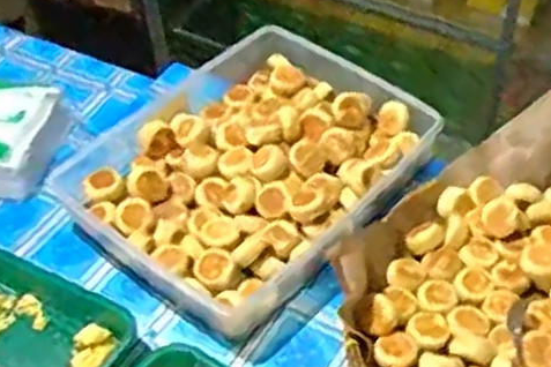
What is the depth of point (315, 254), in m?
0.865
